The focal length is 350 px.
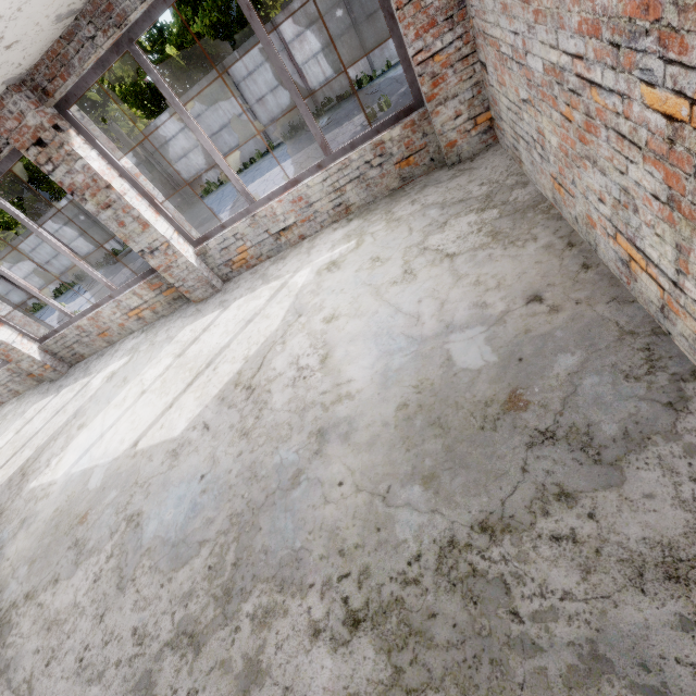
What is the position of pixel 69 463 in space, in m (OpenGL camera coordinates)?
(-3.83, -1.59, -4.78)

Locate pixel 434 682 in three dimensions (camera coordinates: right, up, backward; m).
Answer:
(0.39, -1.51, -1.57)

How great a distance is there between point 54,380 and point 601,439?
9.64m

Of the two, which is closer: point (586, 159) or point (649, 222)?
point (649, 222)

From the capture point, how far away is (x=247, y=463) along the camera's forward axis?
3.03 metres

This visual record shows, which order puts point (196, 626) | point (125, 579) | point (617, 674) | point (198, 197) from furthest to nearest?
point (198, 197) → point (125, 579) → point (196, 626) → point (617, 674)

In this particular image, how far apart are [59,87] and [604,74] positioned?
5329 millimetres

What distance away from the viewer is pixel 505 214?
330 cm

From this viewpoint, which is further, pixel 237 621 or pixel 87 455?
pixel 87 455

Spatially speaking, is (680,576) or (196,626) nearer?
(680,576)

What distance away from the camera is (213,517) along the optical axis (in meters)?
2.85

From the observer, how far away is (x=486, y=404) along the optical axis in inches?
88.6

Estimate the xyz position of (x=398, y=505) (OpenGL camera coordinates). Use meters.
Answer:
(0.31, -0.97, -2.14)

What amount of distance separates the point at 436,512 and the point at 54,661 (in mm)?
3324

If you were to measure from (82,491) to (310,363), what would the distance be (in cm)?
329

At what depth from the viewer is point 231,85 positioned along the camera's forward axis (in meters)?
15.9

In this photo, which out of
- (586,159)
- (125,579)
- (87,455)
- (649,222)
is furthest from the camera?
(87,455)

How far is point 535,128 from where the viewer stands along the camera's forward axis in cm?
276

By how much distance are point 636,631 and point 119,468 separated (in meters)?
4.66

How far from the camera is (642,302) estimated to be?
211cm

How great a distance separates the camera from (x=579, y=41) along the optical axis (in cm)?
172

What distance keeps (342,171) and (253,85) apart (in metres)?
15.5

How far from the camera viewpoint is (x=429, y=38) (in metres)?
3.50
